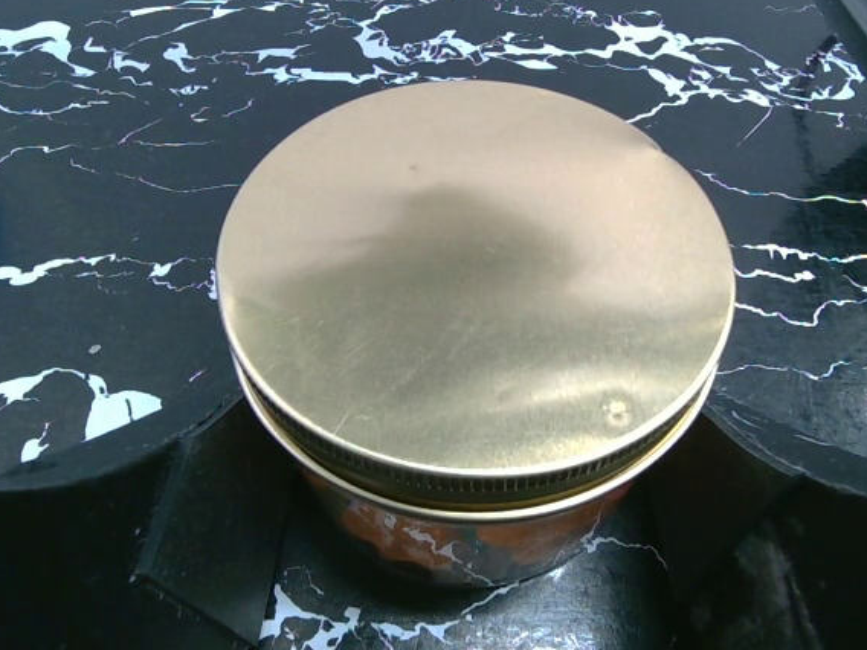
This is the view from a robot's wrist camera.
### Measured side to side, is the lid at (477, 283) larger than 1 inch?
Yes

